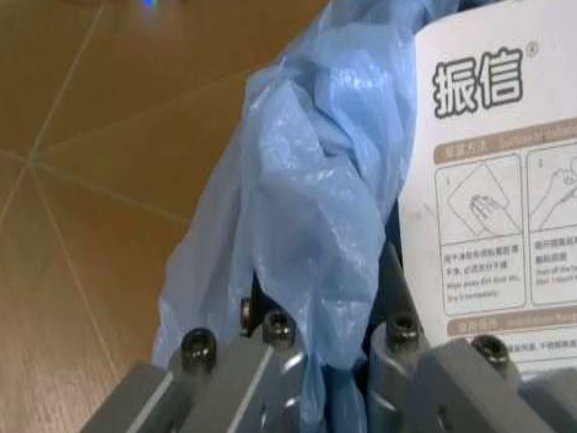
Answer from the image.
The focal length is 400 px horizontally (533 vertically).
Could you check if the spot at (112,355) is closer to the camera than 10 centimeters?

nope

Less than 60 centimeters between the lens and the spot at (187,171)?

yep

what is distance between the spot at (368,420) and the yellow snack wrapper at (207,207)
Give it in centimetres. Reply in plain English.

I don't see any yellow snack wrapper in this image.

